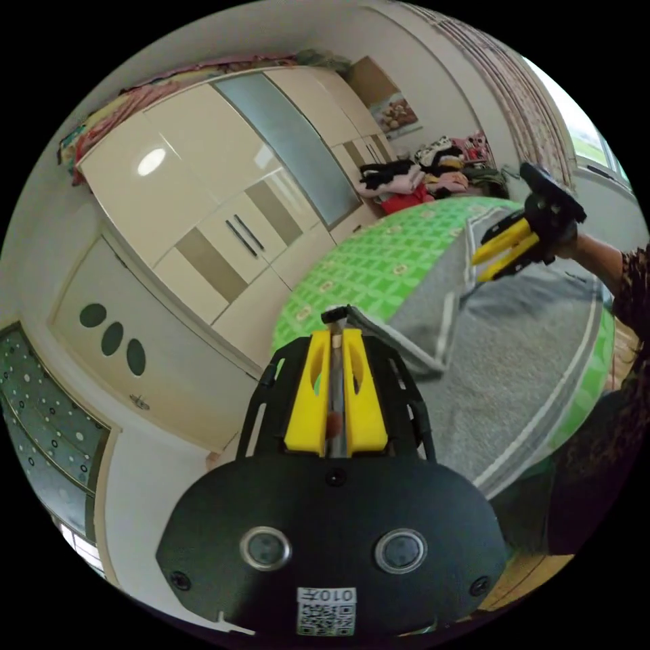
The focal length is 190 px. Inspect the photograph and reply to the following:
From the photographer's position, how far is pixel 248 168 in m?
0.83

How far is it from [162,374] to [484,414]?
203.9 centimetres

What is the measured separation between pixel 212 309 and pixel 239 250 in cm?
36.0

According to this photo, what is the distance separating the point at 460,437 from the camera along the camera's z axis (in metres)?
0.21

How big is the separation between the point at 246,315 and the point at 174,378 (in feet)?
3.62

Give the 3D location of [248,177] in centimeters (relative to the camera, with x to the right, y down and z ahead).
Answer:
(-46.8, -91.0, 85.0)

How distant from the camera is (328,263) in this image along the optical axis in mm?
922

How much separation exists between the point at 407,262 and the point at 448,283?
0.19 metres

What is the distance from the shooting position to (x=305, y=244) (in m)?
1.17

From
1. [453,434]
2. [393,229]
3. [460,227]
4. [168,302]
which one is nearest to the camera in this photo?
[453,434]

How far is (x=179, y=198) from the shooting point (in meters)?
0.67

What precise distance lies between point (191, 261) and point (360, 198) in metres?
1.33

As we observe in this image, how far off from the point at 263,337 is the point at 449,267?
1.03 meters

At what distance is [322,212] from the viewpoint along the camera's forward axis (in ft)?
3.89

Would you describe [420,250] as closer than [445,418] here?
No

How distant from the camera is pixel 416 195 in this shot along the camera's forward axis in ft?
3.90

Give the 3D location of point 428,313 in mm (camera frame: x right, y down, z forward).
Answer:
(217, -38, 377)

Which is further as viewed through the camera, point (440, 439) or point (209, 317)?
point (209, 317)

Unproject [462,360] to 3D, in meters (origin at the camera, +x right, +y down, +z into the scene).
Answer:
(0.230, 0.051, 0.274)

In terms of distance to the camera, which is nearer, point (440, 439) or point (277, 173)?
point (440, 439)

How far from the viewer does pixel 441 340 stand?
320 mm

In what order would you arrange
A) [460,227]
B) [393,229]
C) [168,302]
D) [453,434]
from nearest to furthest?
[453,434] < [460,227] < [393,229] < [168,302]

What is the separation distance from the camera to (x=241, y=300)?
1.01 metres
